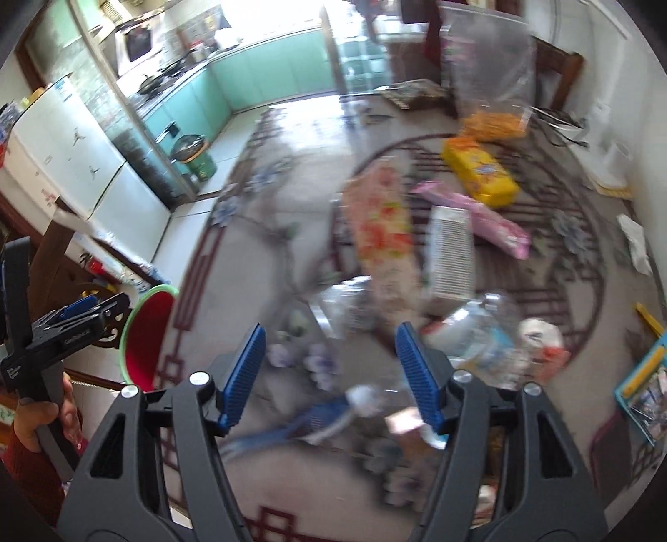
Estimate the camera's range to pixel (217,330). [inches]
~12.0 in

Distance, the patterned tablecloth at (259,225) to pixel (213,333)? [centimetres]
~17.4 cm

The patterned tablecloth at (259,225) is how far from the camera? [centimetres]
~38.1 cm

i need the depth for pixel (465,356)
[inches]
~6.8 in

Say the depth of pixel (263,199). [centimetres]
~41.0 cm

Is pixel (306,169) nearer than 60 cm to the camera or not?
Yes

